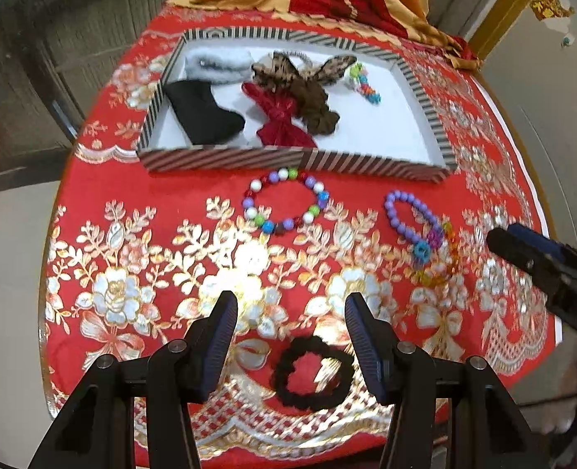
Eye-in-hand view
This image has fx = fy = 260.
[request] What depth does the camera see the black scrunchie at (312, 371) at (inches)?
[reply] around 7.2 in
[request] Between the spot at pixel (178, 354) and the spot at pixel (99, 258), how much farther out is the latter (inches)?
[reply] around 4.3 in
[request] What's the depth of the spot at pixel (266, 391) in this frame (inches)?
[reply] around 6.8 in
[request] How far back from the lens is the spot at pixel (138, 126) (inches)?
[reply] around 9.0 in
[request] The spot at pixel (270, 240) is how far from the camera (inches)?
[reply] around 8.4 in
